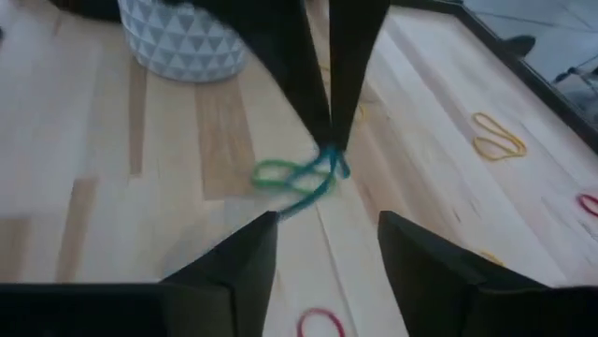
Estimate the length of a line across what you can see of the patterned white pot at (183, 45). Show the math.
Real span: about 11.0 cm
Edges: (125, 34), (244, 51)
Span in pixels = sqrt((244 - 125)^2 + (51 - 34)^2) = 120 px
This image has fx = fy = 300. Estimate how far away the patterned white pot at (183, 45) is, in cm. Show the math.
Distance from the camera = focal length * real span / span in pixels = 300 * 11.0 / 120 = 27.5 cm
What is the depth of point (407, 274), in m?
0.08
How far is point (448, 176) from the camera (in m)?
0.32
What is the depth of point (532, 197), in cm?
33.5
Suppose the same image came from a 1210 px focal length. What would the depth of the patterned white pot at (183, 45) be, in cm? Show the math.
Distance from the camera = focal length * real span / span in pixels = 1210 * 11.0 / 120 = 110.9 cm
